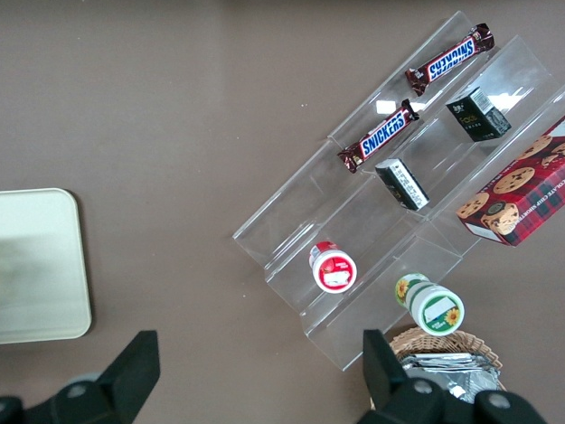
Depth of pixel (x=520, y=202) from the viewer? 36.7 cm
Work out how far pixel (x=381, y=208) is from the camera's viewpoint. 60.0 cm
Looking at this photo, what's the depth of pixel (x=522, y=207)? 36.6 cm
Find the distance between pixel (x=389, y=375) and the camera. 10.8 cm
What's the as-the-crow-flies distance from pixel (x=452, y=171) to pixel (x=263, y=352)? 44.2 cm
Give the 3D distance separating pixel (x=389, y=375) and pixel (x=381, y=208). 51.3 cm
